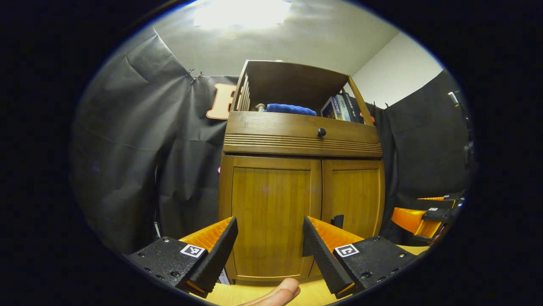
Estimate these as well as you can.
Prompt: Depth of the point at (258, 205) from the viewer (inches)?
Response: About 11.8 in

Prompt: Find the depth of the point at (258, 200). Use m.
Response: About 0.303 m

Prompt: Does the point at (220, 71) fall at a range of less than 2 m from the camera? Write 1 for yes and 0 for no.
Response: 1

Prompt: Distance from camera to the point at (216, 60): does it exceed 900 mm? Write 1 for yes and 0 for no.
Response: 1

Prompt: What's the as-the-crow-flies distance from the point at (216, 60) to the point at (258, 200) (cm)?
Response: About 172.2 cm

